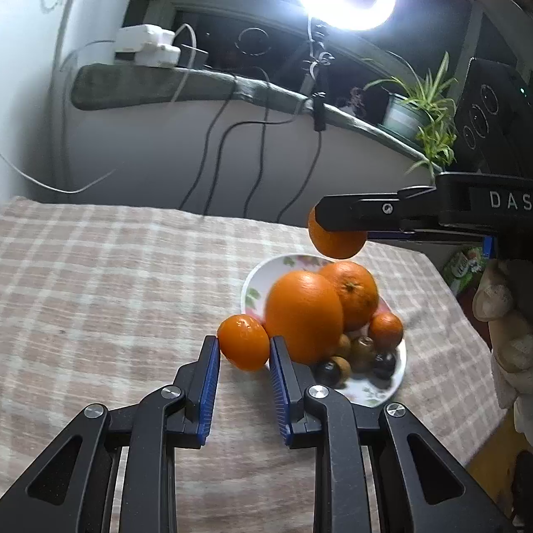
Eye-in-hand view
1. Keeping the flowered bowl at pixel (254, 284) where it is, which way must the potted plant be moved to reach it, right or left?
left
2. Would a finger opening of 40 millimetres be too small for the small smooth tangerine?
no
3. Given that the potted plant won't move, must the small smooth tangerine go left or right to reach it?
right
